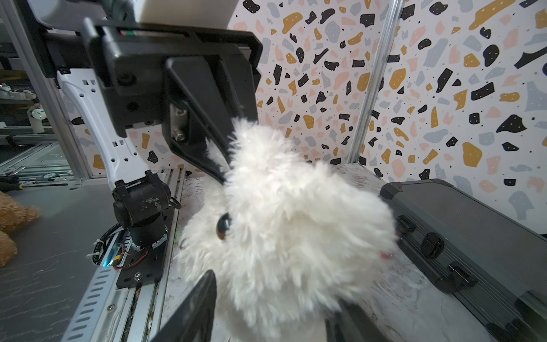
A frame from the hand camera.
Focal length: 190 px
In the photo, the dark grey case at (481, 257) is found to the right of the gripper.
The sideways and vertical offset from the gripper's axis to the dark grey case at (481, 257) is 0.365 m to the right and 0.186 m down.
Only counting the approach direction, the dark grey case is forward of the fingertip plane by 0.164 m.
